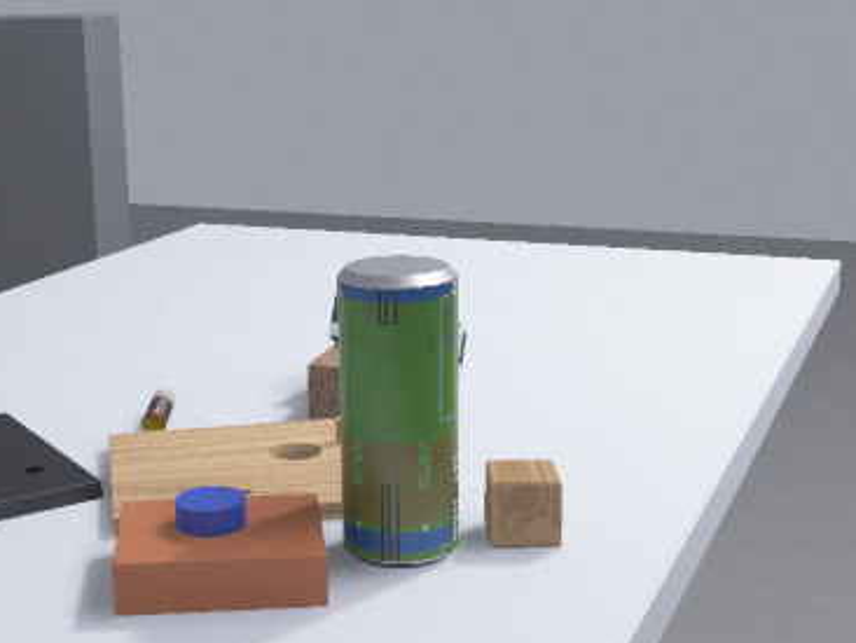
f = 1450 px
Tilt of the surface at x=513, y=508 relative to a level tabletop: 90 degrees
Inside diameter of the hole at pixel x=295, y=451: 29 millimetres
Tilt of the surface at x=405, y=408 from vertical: 0 degrees
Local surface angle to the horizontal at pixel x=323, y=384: 90 degrees
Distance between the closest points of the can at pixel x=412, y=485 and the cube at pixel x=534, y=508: 15 millimetres
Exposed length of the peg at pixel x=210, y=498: 12 millimetres
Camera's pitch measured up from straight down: 76 degrees
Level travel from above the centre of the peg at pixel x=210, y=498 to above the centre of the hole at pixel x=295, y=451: 141 millimetres
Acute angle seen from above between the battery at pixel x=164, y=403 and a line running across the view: 87 degrees
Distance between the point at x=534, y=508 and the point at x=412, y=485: 65 millimetres
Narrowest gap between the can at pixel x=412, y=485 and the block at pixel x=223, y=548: 11 millimetres
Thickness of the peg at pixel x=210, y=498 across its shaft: 32 millimetres
